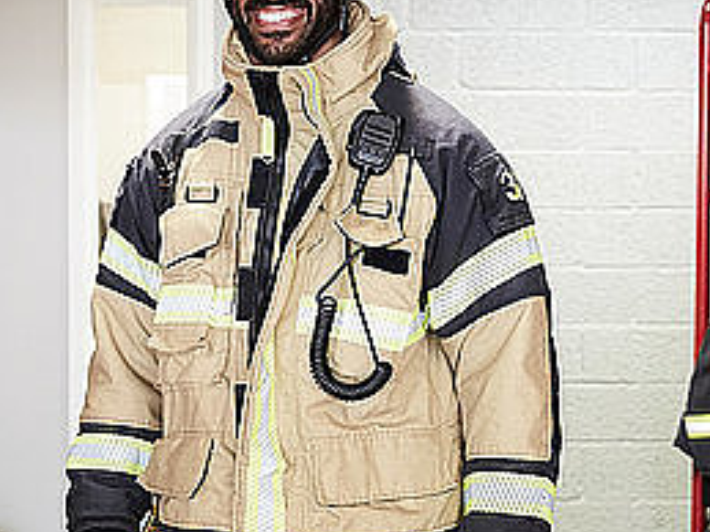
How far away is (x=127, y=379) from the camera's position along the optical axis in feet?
9.43

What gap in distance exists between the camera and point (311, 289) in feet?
8.86

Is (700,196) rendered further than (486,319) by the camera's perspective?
Yes

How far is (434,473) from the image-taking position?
2.66m

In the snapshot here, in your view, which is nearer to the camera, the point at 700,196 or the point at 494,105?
the point at 700,196

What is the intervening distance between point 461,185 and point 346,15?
365 mm

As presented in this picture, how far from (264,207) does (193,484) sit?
45 cm

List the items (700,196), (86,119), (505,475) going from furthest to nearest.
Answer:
(86,119) → (700,196) → (505,475)

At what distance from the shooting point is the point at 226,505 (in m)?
2.69

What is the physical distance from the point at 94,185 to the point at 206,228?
344 centimetres

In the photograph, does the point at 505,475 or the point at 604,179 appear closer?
the point at 505,475

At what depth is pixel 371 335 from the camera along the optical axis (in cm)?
266

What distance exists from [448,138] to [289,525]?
0.66 metres

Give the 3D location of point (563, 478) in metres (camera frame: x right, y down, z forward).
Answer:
(0.75, 0.77, 6.35)

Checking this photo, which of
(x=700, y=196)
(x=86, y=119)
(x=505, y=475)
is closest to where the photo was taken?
(x=505, y=475)

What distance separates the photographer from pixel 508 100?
628 centimetres

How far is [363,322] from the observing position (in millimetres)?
2666

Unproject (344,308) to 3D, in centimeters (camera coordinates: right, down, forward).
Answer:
(-2, 7, 268)

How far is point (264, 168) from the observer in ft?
9.09

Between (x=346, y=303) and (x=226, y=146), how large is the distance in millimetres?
348

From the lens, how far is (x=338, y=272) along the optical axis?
2698 millimetres

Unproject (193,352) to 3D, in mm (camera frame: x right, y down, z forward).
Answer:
(-256, 137, 2747)

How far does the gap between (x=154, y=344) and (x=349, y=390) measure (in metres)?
0.36
